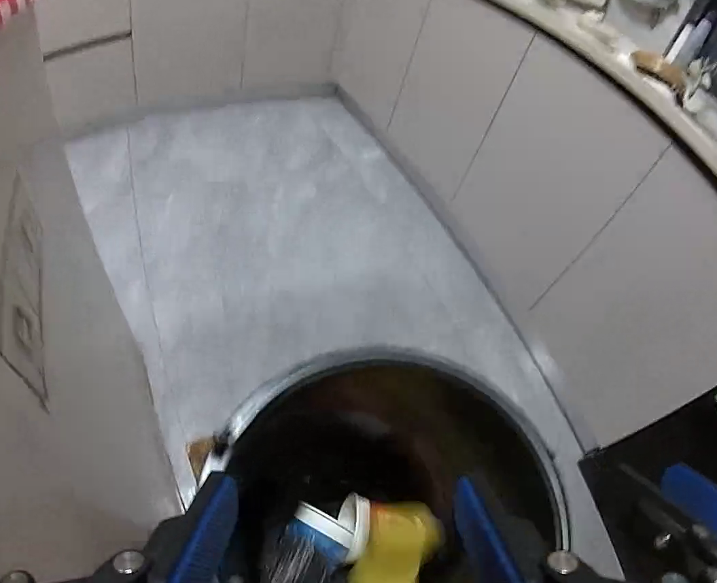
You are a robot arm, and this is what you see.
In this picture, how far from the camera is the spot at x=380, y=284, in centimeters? 122.4 cm
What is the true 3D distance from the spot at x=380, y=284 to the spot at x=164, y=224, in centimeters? 69.3 cm
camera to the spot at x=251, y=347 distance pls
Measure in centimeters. 100.7 cm
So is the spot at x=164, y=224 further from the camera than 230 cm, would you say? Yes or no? no
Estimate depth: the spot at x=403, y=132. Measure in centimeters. 147.7 cm
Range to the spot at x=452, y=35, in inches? 42.8 in
